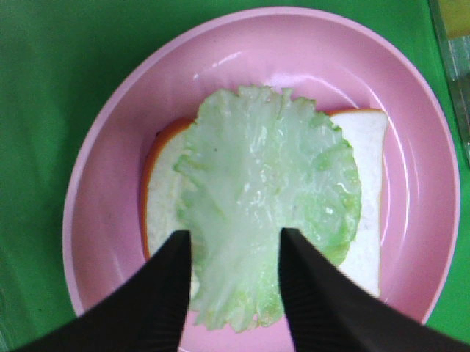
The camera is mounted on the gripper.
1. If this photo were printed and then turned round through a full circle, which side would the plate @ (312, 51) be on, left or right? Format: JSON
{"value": "right"}
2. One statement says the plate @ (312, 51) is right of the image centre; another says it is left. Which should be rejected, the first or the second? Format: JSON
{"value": "the second"}
